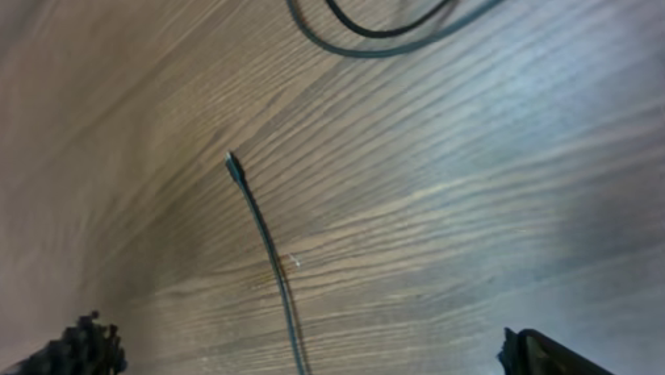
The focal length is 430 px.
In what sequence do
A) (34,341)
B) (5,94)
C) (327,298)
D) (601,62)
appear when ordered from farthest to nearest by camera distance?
1. (34,341)
2. (5,94)
3. (327,298)
4. (601,62)

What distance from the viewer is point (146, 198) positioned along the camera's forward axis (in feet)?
1.49

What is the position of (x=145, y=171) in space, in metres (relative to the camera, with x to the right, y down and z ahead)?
(-0.199, -0.017, 0.448)

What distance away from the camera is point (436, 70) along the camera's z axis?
11.69 inches

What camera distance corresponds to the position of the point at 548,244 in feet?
0.91

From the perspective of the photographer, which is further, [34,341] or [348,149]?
[34,341]

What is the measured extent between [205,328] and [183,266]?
6.8 centimetres

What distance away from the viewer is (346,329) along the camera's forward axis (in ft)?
1.17

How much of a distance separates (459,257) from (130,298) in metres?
0.38

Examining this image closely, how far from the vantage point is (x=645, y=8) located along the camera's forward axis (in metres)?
0.24

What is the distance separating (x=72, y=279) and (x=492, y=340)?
511mm

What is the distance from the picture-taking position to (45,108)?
519 millimetres

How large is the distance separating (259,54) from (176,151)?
0.445ft

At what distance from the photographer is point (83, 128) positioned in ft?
1.60

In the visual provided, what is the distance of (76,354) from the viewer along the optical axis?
7.6 cm

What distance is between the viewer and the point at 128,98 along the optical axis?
0.45m

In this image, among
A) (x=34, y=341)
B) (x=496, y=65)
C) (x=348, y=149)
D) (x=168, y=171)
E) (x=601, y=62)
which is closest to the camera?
(x=601, y=62)

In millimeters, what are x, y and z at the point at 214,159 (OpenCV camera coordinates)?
(-111, -26, 401)

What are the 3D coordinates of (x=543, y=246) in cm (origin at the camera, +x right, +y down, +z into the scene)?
(13.7, 3.8, 28.0)

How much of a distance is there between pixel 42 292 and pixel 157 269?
25.5 cm

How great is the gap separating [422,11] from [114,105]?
0.34 metres

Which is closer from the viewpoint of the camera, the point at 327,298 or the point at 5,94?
the point at 327,298

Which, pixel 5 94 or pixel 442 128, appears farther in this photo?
pixel 5 94
